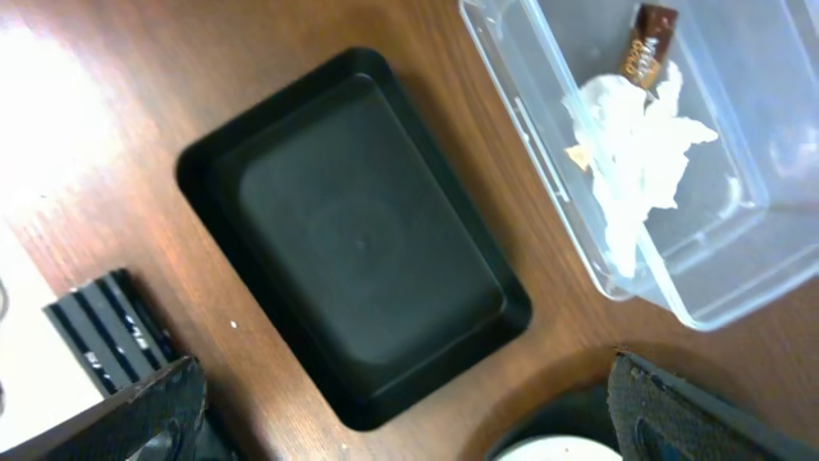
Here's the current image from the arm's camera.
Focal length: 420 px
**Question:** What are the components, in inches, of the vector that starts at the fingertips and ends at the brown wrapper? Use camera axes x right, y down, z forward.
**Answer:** (8.4, -8.5, 10.3)

